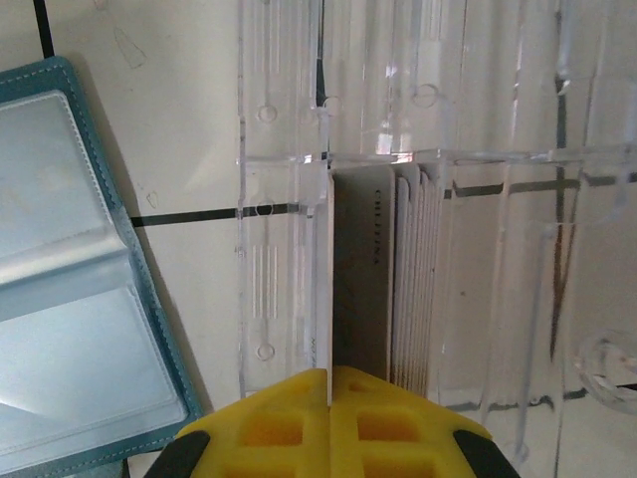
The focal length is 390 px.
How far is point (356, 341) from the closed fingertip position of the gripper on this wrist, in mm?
13

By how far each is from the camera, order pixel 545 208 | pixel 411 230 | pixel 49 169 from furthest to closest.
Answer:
pixel 545 208 > pixel 49 169 > pixel 411 230

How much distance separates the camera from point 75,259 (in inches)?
5.91

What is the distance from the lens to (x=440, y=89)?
6.17 inches

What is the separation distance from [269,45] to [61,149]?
0.087 meters

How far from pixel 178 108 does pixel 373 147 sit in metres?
0.078

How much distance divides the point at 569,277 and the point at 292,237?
4.90 inches

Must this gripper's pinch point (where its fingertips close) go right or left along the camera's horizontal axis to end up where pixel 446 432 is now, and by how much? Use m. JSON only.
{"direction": "right", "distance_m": 0.018}

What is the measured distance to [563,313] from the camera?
0.176 m

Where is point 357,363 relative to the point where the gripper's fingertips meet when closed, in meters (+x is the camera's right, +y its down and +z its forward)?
(0.007, -0.005, 0.002)

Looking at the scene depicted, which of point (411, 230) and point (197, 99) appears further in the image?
point (197, 99)

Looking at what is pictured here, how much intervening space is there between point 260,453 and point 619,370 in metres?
0.197

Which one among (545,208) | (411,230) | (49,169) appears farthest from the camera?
(545,208)

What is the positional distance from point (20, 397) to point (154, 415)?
0.170ft

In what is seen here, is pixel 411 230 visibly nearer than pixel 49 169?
Yes

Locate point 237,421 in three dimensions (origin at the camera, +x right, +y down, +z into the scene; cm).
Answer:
(-1.4, 3.1, 6.7)

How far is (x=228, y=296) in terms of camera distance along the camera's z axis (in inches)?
6.45

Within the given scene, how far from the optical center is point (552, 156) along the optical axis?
0.540ft

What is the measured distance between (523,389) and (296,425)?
0.154 meters

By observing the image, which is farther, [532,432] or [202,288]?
[532,432]

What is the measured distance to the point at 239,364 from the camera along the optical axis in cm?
16.9

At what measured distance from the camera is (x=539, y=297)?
17.4 centimetres

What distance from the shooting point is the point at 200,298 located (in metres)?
0.163

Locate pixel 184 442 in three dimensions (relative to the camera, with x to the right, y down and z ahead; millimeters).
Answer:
(-21, 31, 61)

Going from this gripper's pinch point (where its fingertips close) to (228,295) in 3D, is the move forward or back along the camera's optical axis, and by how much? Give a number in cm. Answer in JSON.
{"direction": "forward", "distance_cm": 7.1}

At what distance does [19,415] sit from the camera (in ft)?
0.520

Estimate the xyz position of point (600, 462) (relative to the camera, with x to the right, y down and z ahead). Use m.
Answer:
(0.137, 0.107, 0.190)
